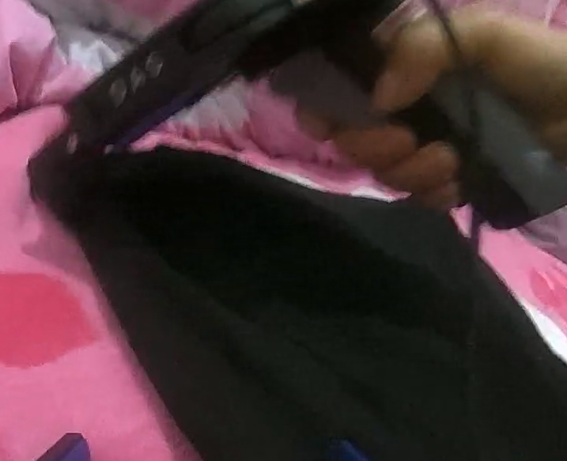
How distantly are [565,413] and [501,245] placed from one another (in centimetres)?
25.9

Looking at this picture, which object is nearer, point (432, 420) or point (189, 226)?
point (432, 420)

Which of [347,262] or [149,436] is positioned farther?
[347,262]

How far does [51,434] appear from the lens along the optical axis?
0.472ft

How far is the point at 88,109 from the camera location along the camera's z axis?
196 mm

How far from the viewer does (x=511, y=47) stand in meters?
0.184

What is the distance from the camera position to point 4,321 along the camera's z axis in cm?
17.3

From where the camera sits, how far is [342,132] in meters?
0.212

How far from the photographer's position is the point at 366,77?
0.194 meters

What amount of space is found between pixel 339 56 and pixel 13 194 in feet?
0.475

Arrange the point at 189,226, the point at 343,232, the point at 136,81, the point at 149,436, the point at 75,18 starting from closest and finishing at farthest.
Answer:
the point at 149,436 → the point at 136,81 → the point at 189,226 → the point at 343,232 → the point at 75,18

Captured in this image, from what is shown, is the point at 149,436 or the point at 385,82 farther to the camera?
the point at 385,82

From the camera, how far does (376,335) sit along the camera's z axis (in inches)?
9.07

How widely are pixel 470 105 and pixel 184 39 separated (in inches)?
3.70

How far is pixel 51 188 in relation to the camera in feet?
0.764

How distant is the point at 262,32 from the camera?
0.168 metres

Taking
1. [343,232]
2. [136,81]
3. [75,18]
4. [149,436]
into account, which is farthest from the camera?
[75,18]

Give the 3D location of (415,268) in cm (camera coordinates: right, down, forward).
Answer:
(6.4, 1.7, 28.0)

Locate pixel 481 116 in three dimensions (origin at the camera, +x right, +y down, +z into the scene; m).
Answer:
(0.067, -0.039, 0.189)

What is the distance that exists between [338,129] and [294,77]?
0.025 metres

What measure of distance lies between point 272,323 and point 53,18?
228 millimetres

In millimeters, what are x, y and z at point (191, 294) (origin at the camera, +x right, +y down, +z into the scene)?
(-32, 22, 205)

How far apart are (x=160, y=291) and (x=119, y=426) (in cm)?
5.9
